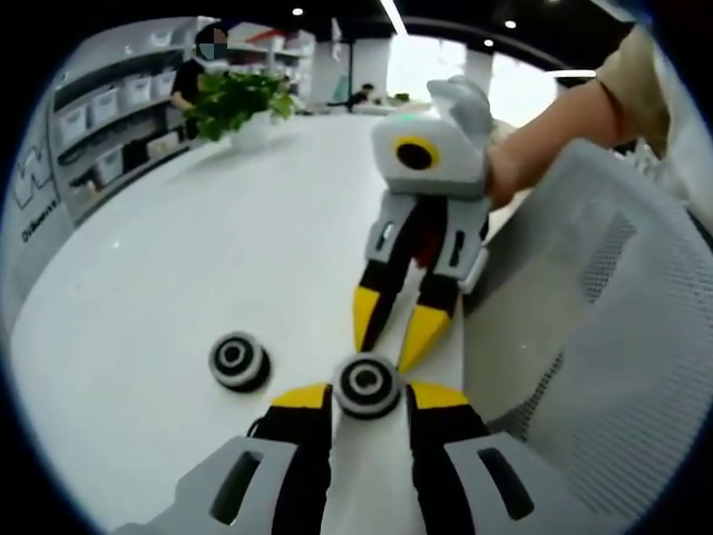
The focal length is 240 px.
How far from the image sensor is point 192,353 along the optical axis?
15.2 centimetres

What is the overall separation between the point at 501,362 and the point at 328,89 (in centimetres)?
500.9

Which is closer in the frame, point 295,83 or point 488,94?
point 295,83

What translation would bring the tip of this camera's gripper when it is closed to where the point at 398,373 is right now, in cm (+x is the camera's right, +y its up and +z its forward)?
(1.8, -0.4, 2.3)

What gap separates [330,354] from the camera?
16.6 cm

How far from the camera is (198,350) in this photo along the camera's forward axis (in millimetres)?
156

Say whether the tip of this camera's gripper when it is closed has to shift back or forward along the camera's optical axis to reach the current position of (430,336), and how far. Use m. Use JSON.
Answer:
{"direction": "forward", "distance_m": 0.025}

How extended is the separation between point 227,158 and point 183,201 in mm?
305

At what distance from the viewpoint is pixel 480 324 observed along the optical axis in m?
0.210

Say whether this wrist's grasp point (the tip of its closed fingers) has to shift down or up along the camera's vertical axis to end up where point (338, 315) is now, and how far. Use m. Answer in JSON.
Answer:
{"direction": "up", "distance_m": 0.024}

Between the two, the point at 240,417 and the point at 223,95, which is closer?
the point at 240,417

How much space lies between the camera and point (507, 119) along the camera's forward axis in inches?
128.70

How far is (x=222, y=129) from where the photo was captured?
1.741 ft

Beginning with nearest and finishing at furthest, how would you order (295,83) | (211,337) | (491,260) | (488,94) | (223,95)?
(211,337) < (491,260) < (223,95) < (295,83) < (488,94)

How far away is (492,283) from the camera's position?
0.213 metres

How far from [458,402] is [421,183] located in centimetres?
13.5

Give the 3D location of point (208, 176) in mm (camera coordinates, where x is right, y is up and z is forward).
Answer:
(-393, 247, 468)

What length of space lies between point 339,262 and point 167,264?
0.754ft

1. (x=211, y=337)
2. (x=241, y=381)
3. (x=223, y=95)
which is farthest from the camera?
(x=223, y=95)

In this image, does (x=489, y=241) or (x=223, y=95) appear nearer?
(x=489, y=241)

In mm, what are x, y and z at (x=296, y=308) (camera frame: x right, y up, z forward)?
(-58, -29, 196)

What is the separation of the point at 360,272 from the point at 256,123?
65.4 cm

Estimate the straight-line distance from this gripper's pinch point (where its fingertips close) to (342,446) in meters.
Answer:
0.050

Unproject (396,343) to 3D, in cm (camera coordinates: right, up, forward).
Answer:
(2.4, -5.3, 17.5)

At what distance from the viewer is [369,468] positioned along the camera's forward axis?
0.353ft

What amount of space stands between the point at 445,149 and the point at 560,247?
12.9 centimetres

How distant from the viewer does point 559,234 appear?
0.484 feet
